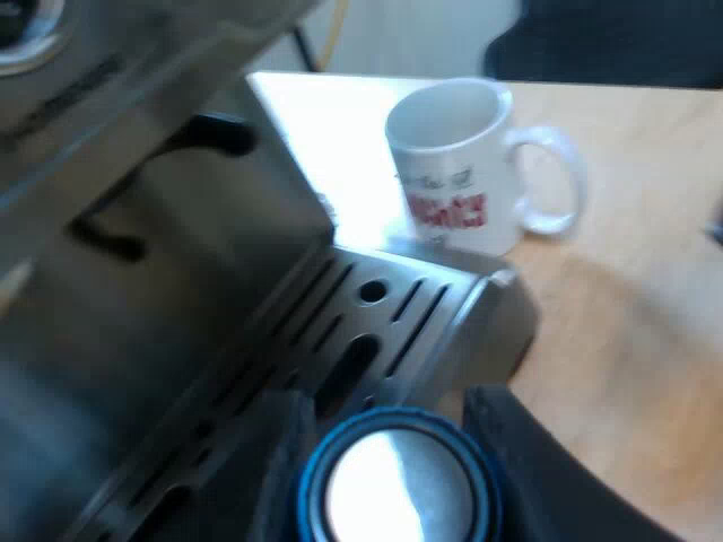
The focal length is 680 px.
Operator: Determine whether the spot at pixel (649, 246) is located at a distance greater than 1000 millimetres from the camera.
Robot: Nope
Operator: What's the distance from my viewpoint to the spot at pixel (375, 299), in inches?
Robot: I'd say 15.1 inches.
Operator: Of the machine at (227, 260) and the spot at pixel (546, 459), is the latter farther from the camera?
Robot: Nope
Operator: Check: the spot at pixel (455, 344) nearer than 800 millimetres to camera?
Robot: Yep
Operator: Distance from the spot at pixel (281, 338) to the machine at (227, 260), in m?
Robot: It comes to 0.051 metres.
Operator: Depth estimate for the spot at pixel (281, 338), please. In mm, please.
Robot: Maybe 373 millimetres.
